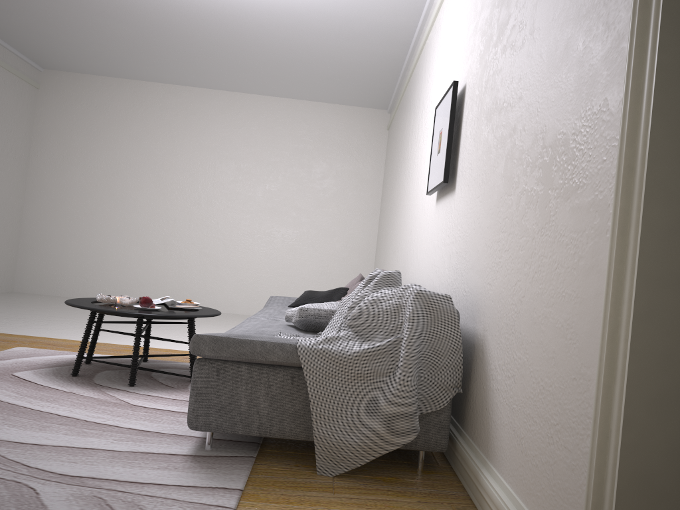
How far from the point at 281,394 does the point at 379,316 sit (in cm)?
51

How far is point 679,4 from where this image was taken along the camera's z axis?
4.08ft

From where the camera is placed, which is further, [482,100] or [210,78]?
[210,78]

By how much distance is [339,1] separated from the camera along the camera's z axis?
209 inches

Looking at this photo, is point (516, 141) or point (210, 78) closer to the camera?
point (516, 141)

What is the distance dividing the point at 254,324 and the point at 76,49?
19.4 feet

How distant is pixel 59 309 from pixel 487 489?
632 centimetres

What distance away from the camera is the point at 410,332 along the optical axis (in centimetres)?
233

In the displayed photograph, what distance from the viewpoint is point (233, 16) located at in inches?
231

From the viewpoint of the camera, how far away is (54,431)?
2454 mm

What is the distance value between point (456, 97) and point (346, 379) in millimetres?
1754

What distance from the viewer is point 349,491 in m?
2.17

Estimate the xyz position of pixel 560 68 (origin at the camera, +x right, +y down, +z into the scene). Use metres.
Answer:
(0.61, -0.58, 1.82)

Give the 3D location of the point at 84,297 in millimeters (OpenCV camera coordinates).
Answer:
(-3995, 593, 8408)

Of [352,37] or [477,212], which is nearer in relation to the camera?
[477,212]

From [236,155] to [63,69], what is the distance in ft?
8.86

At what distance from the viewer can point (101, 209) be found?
27.7 ft

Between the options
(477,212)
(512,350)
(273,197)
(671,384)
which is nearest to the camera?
(671,384)

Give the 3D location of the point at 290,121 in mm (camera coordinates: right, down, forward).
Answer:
(-1071, -1961, 8621)

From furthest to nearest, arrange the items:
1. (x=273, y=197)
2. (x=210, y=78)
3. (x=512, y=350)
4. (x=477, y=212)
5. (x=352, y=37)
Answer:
(x=273, y=197)
(x=210, y=78)
(x=352, y=37)
(x=477, y=212)
(x=512, y=350)

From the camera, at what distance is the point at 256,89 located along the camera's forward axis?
27.3 feet

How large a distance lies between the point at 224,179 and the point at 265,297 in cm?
181

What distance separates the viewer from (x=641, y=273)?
1227 millimetres
